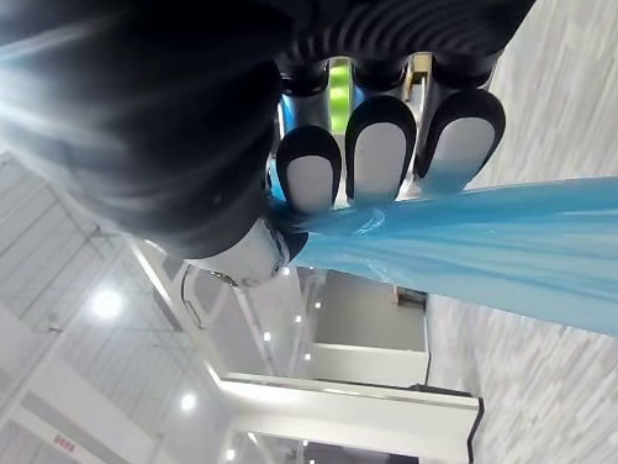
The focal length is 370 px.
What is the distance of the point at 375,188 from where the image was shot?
4.35 inches

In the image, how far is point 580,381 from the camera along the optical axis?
5.046 feet

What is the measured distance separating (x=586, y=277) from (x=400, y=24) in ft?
0.258

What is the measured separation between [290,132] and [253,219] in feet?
0.106

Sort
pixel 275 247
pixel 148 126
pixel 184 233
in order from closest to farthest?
pixel 148 126, pixel 184 233, pixel 275 247

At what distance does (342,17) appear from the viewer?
6.1cm

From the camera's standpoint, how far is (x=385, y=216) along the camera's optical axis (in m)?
0.112

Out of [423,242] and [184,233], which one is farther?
[423,242]

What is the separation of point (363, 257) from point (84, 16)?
0.316ft

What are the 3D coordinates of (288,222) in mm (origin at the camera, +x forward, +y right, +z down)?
(101, -6, -2)

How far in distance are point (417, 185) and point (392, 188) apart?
1.2cm

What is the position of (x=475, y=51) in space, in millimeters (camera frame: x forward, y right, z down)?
(84, 38, -41)

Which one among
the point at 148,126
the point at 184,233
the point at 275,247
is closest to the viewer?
the point at 148,126

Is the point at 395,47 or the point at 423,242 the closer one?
the point at 395,47

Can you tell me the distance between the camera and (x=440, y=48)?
79mm

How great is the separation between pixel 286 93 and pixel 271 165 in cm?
1.7

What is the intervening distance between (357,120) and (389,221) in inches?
1.23

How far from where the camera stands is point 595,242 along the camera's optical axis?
0.285ft

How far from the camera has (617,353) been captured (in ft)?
4.225

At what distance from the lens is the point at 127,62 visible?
4.3 cm

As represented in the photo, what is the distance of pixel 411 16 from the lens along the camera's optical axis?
0.209ft

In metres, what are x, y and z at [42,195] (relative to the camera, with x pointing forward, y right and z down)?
(2.409, -1.694, -0.230)

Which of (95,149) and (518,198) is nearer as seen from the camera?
(95,149)
